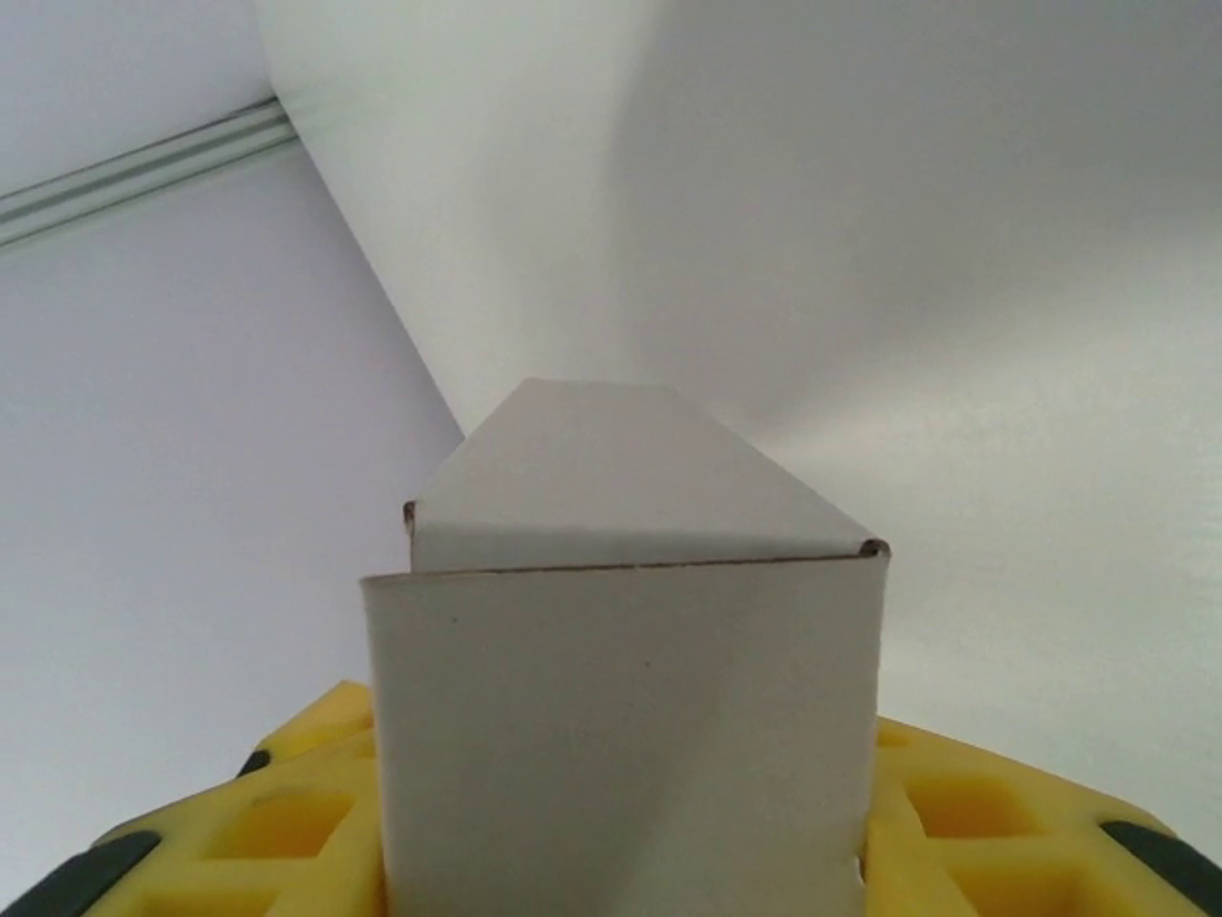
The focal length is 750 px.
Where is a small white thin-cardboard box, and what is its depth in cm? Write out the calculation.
Pixel: (625, 639)
Edge pixels: (371, 649), (877, 649)
Size in pixels = 877 - 371 = 506 px
Actual size ~ 4.1 cm
Distance from the camera = focal length * actual size / size in pixels = 750 * 4.1 / 506 = 6.1 cm
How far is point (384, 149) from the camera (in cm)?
45.2
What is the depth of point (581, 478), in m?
0.08
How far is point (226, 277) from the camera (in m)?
0.69
